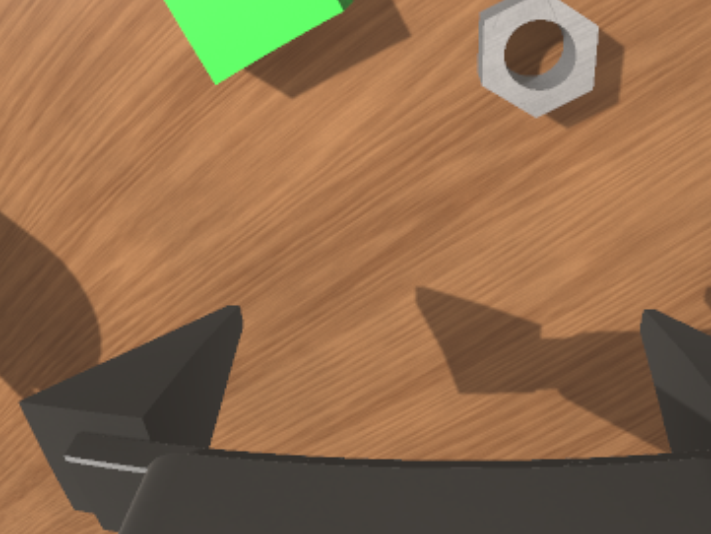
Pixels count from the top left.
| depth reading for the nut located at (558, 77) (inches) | 5.2 |
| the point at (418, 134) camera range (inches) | 6.0 |
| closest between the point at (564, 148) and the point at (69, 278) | point at (564, 148) |
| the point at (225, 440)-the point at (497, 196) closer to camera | point at (497, 196) |
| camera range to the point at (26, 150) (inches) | 6.5 |
